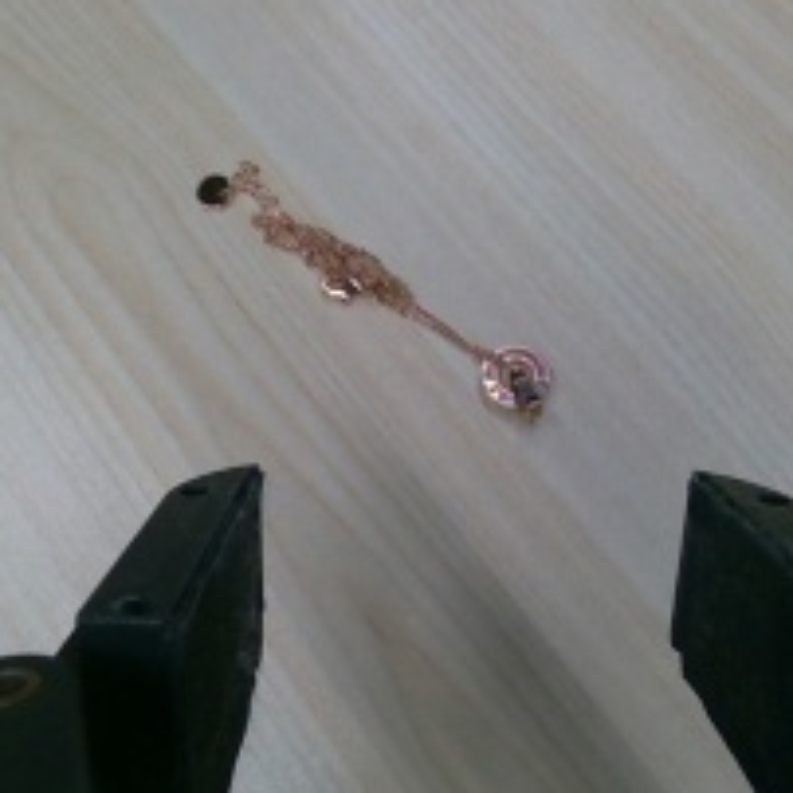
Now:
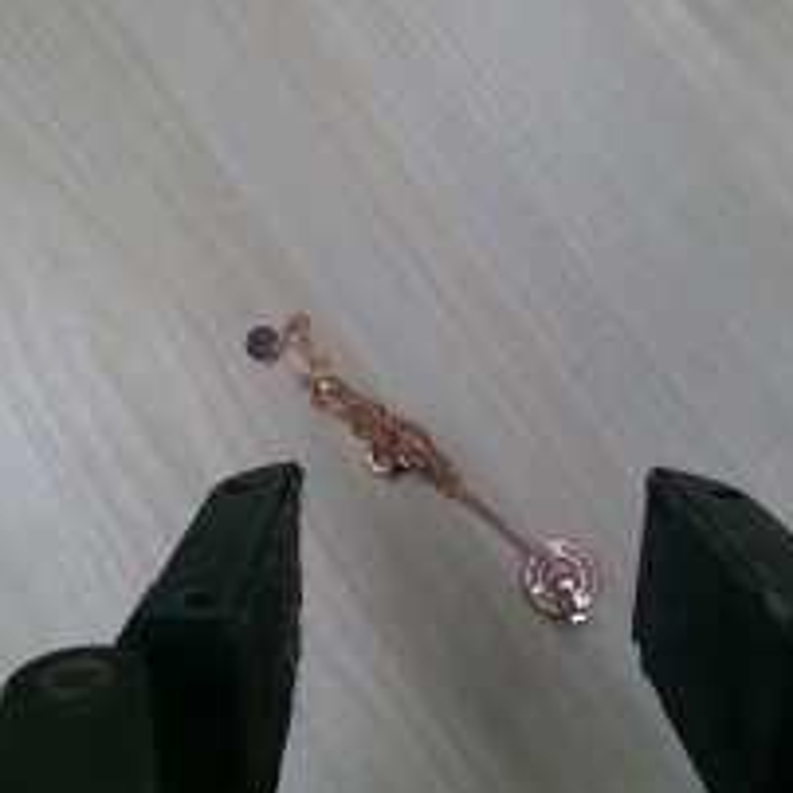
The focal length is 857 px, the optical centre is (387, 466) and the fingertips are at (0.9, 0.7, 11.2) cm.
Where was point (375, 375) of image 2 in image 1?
[324, 209]
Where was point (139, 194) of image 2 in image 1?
[90, 68]
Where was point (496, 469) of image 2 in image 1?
[446, 284]
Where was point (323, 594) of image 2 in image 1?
[290, 426]
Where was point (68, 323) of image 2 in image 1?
[29, 189]
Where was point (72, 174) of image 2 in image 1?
[26, 55]
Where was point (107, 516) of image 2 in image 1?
[74, 362]
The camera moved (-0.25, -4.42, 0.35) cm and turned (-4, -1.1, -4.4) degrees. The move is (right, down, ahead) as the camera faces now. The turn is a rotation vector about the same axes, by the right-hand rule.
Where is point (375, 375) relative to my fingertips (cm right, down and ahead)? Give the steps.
Same point in image 1: (324, 209)
Lens distortion: small
With the camera's turn undone = (324, 209) rotated by (4, 1.1, 4.4) degrees = (362, 139)
Parallax in y = 139 - 375 = -236 px
Pixels from centre = 139 - 466 = -327 px
Depth = (focal length * move down - pixels from centre * move ahead) / parallax = (857 * (-4.42) - (-327) * 0.35) / (-236) = (-3787.94 - (-114.45)) / (-236) = -3673.49 / (-236) = 15.6 cm
Right of the camera = (x - centre x) * depth / focal length = (375 - 387) * 15.6 / 857 = -0.2 cm
Down from the camera = (y - centre y) * depth / focal length = (375 - 466) * 15.6 / 857 = -1.7 cm
Offset = (right, down, depth) - fingertips = (-0.2, -1.7, 15.6) - (0.9, 0.7, 11.2) = (-1.1, -2.4, 4.4) cm
Is that point where the fingertips would close? no
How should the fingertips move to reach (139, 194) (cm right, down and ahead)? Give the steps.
Same point in image 1: (90, 68)
Lens distortion: small
With the camera's turn undone = (90, 68) rotated by (4, 1.1, 4.4) degrees = (132, -26)
Parallax in y = -26 - 194 = -220 px
Pixels from centre = -26 - 466 = -492 px
Depth = (focal length * move down - pixels from centre * move ahead) / parallax = (857 * (-4.42) - (-492) * 0.35) / (-220) = (-3787.94 - (-172.2)) / (-220) = -3615.74 / (-220) = 16.4 cm
Right of the camera = (x - centre x) * depth / focal length = (139 - 387) * 16.4 / 857 = -4.7 cm
Down from the camera = (y - centre y) * depth / focal length = (194 - 466) * 16.4 / 857 = -5.2 cm
Offset = (right, down, depth) - fingertips = (-4.7, -5.2, 16.4) - (0.9, 0.7, 11.2) = (-5.6, -5.9, 5.2) cm
Is that point where the fingertips would close? no
